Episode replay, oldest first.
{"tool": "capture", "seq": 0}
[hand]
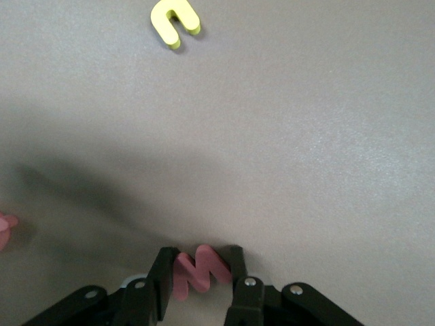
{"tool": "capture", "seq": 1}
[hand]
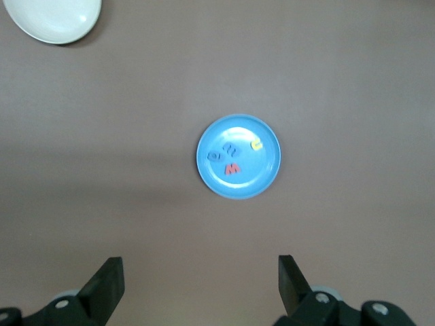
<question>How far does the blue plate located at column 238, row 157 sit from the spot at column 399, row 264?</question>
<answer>The distance is about 0.523 metres.</answer>
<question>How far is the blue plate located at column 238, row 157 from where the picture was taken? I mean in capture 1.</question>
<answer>Depth: 0.629 metres.</answer>
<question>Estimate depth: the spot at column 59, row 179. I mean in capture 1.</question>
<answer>Around 0.627 metres.</answer>
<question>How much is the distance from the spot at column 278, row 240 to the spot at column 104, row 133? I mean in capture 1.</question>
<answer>Around 0.501 metres.</answer>
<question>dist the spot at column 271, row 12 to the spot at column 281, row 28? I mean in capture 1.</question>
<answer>roughly 0.042 metres</answer>
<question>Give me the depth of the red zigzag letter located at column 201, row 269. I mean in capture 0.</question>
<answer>0.152 metres or so.</answer>
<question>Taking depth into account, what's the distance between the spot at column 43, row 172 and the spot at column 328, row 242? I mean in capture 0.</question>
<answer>Just about 0.179 metres.</answer>
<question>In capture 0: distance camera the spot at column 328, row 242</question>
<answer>Estimated at 0.155 metres.</answer>
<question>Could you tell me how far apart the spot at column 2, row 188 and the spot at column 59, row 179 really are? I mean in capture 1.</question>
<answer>The distance is about 0.138 metres.</answer>
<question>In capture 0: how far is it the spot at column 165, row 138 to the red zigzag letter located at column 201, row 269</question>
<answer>The distance is about 0.080 metres.</answer>
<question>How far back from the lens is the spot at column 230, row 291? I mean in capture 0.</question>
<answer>0.157 metres from the camera.</answer>
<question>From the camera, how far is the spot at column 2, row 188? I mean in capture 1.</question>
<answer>I'd say 0.624 metres.</answer>
